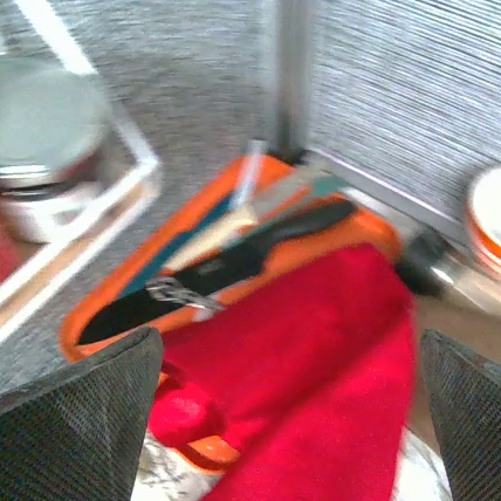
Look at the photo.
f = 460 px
### To get the jar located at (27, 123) out of the picture by the longest sideways route, do I slide it left or right?
right

### To drag the jar toward the middle of the image, which side of it do you hold, left or right?
right

